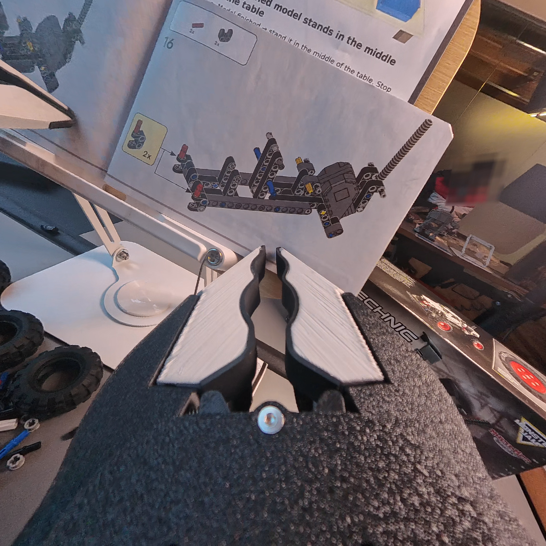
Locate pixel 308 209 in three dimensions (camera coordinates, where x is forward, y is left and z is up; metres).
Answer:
(0.144, -0.023, 0.040)

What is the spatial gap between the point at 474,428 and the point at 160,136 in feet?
1.179

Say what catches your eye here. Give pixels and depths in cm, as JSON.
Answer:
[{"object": "dark printed box", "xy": [443, 339], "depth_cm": 22.3}]

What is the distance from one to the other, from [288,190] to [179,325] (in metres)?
0.103

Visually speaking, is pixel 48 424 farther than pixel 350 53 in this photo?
Yes

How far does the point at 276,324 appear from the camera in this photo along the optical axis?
1.151ft

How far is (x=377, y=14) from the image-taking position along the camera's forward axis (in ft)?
0.433

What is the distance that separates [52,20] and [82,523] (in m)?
0.252

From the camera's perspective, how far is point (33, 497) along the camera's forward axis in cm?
15.2

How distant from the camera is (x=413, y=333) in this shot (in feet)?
0.785

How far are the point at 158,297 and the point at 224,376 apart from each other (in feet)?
0.870

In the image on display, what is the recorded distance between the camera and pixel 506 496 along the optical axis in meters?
0.276

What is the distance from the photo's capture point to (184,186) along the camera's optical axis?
0.149 m

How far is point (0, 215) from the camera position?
311 mm

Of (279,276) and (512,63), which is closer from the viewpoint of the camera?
(279,276)

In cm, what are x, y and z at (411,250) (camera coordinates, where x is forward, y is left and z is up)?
(155.5, -93.7, 15.0)

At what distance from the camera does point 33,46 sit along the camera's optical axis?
148 millimetres

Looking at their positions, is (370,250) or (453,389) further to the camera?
(453,389)
